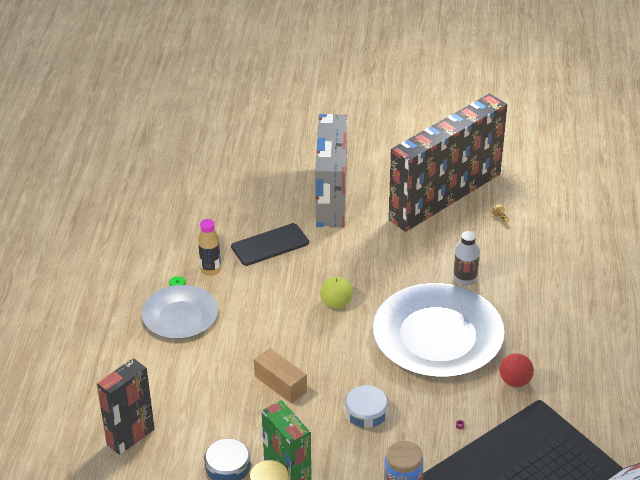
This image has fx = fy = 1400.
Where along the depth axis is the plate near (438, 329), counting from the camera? Around 2.86 meters
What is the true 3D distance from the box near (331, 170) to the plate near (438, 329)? Around 0.42 meters
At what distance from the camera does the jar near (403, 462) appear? Around 2.42 meters
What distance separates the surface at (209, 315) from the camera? Around 2.89 meters
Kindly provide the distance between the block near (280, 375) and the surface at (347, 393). Around 0.13 meters
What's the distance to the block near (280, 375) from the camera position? Around 2.71 meters
